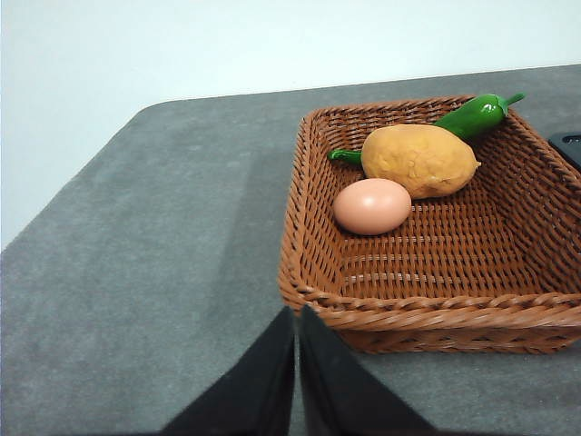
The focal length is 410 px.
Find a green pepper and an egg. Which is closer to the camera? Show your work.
Green pepper: pixel (474, 114), depth ≈ 36.8 cm
Egg: pixel (371, 205), depth ≈ 30.3 cm
Comparison: 30.3 < 36.8
Closer: egg
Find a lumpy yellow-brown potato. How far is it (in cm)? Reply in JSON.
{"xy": [419, 161], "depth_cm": 32.6}
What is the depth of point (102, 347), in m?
0.27
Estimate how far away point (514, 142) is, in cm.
34.5
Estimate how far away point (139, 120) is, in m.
0.66
